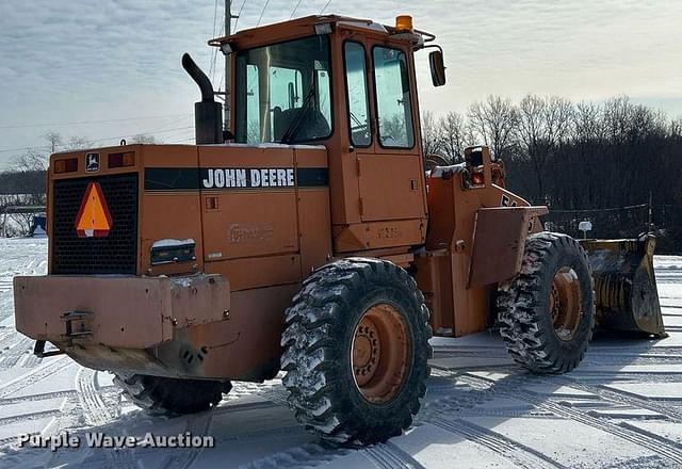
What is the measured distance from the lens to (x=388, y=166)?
20.6 feet

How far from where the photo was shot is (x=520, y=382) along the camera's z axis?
6.96 meters

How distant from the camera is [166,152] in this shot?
4.91m

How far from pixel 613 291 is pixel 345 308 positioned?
4.64 metres

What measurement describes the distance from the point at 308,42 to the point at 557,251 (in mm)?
3185

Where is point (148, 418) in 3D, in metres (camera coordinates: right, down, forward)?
(-1.57, 1.50, 6.22)

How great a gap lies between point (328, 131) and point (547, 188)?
164ft

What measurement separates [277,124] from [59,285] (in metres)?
2.23

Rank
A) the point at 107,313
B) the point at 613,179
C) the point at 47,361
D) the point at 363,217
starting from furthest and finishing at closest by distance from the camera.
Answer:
the point at 613,179 > the point at 47,361 > the point at 363,217 > the point at 107,313

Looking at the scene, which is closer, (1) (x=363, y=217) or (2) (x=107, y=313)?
(2) (x=107, y=313)

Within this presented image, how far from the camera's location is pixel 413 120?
6.64m

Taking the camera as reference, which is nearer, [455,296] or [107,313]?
[107,313]

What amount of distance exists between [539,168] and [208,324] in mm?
51802

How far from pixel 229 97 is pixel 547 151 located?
5067 cm

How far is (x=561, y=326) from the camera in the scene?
25.2 ft

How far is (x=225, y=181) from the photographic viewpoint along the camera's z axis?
5238 millimetres

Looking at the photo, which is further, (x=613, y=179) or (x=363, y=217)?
(x=613, y=179)

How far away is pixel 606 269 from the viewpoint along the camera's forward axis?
8727 millimetres

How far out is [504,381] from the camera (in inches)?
277

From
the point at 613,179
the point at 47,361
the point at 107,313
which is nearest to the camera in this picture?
the point at 107,313

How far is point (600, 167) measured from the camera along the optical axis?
5256 centimetres

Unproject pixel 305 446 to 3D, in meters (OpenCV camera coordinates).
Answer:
(-0.24, 1.45, 5.22)

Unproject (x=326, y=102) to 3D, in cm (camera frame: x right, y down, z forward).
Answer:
(-11, -103, 598)
